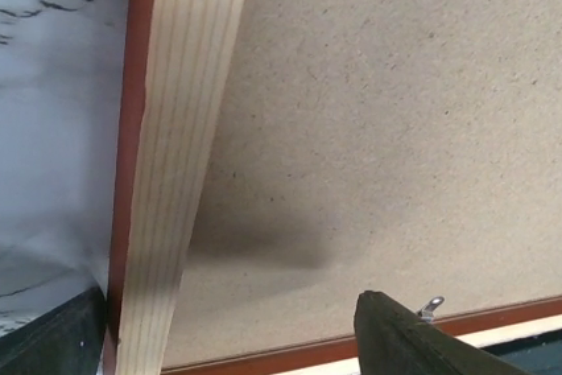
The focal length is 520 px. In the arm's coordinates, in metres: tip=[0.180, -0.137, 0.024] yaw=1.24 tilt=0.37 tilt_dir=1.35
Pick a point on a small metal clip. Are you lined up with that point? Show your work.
Small metal clip: pixel (432, 304)
Spot straight below the gripper: (220, 274)
Gap right in the image ≈ 0.092 m
Gap up in the image ≈ -0.062 m
Image right, in the arm's axes = (cos(yaw), sin(yaw)) = (cos(1.24), sin(1.24)) = (0.325, 0.946)
Image up, in the arm's axes = (-sin(yaw), cos(yaw)) = (-0.946, 0.325)
Move = gap right × image right + gap up × image up = 0.092 × (0.325, 0.946) + (-0.062) × (-0.946, 0.325) = (0.089, 0.067) m
Goal = tip + move = (0.180, -0.137) + (0.089, 0.067) = (0.269, -0.070) m
Length of the move = √(0.089² + 0.067²) = 0.111 m
Lined up (within 0.02 m)? 0.111 ≥ 0.02, so no
